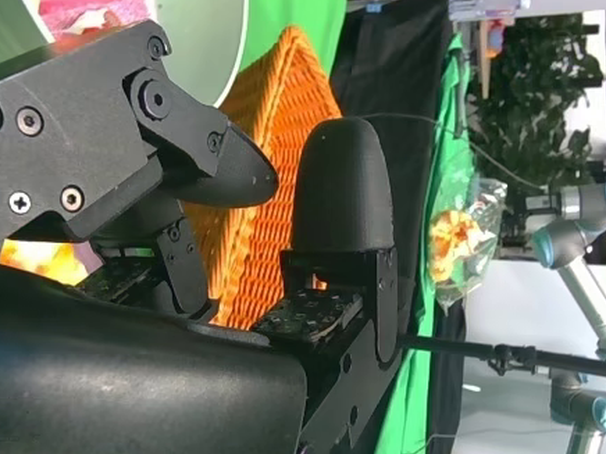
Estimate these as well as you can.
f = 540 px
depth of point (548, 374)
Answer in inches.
Its depth is about 54.0 in.

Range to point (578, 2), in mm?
2411 mm from the camera.

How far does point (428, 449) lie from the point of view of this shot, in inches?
42.2 in, roughly.

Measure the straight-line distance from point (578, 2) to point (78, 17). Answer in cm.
~267.4 cm

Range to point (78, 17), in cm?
The camera is 29.3 cm from point (78, 17).

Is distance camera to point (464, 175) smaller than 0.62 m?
No.

